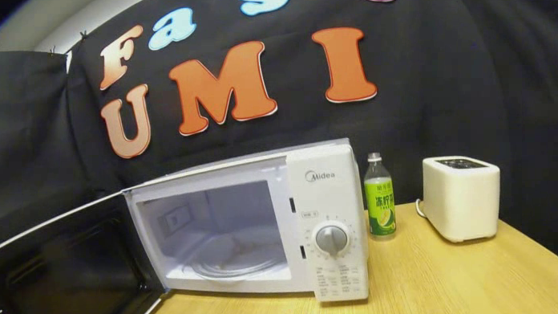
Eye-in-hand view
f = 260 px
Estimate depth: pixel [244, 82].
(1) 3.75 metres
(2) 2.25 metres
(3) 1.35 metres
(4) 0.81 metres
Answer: (4) 0.81 metres
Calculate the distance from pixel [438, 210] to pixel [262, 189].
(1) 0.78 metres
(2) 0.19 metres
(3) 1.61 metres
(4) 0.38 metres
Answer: (4) 0.38 metres
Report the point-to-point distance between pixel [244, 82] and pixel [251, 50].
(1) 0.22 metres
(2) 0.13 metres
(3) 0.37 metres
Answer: (2) 0.13 metres
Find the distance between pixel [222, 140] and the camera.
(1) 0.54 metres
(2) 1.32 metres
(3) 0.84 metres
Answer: (3) 0.84 metres
